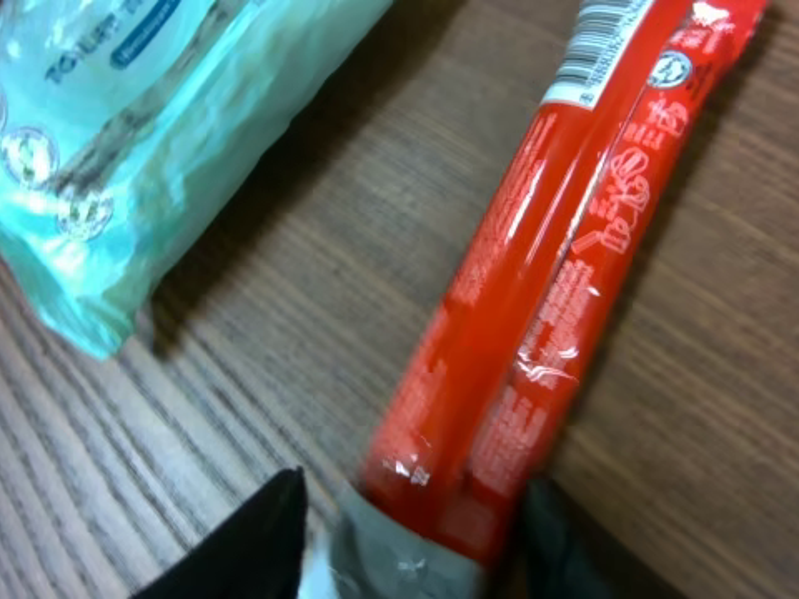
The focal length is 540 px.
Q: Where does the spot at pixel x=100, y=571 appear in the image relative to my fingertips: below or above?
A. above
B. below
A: B. below
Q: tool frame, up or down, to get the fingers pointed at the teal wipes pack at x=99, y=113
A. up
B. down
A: A. up
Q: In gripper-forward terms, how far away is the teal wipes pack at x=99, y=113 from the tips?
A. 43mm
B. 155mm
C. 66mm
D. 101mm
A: A. 43mm
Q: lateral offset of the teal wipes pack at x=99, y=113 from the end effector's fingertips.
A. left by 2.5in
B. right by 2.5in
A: A. left by 2.5in
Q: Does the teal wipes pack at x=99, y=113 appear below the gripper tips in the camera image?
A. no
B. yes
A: A. no
